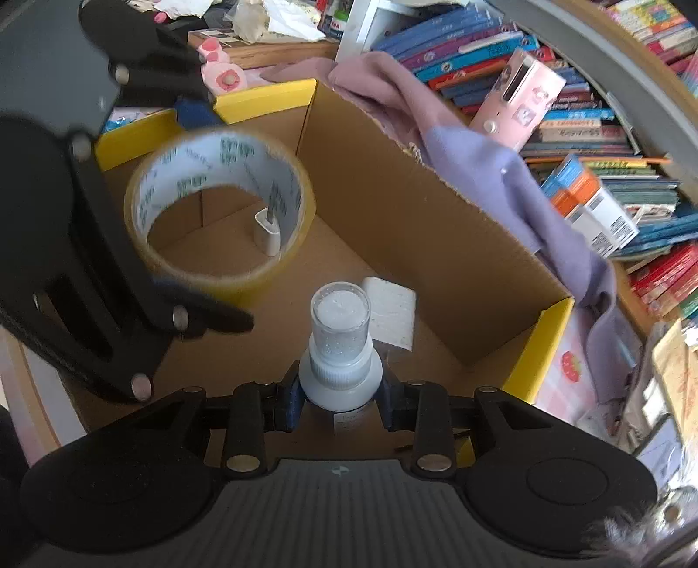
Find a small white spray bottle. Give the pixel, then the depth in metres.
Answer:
(340, 350), 0.088 metres

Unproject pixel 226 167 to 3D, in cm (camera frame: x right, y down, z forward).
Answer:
(-5.9, -6.5, 15.9)

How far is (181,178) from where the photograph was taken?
14.5 centimetres

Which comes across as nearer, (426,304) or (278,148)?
(278,148)

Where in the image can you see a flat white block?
[391,313]

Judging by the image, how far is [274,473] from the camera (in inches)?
2.07

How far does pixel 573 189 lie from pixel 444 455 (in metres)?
0.451

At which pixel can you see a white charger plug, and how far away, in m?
(266, 232), 0.239 m

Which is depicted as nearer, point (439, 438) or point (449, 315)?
point (439, 438)

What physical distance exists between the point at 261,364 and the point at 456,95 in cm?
52.6

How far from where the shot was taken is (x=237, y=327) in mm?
131

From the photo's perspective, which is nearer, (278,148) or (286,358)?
(278,148)

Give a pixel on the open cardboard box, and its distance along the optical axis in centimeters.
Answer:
(436, 227), 20.9 centimeters

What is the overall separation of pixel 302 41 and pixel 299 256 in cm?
44.5

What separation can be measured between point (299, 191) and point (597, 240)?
0.441 meters

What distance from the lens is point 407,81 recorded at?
0.375 meters

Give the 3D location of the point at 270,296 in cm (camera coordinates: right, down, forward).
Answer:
(-5.0, 0.4, 24.3)

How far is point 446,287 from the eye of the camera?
0.226m

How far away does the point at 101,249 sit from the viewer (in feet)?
0.244

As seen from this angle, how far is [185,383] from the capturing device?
0.635 feet

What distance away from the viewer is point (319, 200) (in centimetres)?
28.3
